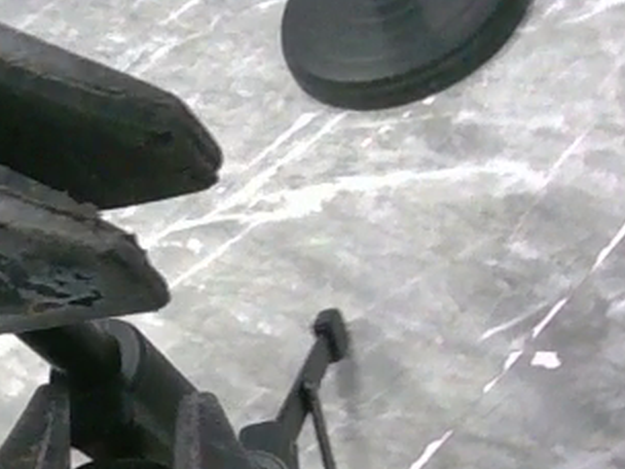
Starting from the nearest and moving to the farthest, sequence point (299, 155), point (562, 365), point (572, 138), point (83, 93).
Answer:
point (83, 93) < point (562, 365) < point (572, 138) < point (299, 155)

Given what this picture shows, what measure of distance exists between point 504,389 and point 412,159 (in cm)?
10.8

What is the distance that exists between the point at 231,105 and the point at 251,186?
0.06 metres

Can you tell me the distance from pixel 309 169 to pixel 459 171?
0.07 m

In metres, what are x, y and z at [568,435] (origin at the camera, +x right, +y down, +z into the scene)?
(0.076, 0.061, 0.281)

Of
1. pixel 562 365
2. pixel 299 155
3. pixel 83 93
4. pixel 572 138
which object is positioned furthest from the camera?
pixel 299 155

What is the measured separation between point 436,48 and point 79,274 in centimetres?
29.3

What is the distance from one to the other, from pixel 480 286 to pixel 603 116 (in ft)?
0.26

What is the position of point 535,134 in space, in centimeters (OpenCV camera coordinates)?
(8.0, -3.6, 34.9)

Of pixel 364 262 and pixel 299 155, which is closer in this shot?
pixel 364 262

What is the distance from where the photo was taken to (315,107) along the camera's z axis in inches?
15.88

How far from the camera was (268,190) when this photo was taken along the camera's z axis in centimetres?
38.7

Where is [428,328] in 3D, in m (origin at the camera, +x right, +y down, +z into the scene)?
(0.039, 0.033, 0.320)

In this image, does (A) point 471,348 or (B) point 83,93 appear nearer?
(B) point 83,93

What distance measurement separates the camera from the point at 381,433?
304mm

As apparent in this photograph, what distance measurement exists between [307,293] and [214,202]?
0.238 ft

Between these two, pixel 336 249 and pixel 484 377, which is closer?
pixel 484 377

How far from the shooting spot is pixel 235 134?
16.30 inches

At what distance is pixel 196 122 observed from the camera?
0.10 meters

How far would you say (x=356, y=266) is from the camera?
1.137 ft

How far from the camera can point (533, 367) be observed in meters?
0.30

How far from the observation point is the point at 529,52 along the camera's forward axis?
37.3 cm

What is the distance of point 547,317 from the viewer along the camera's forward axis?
305 mm
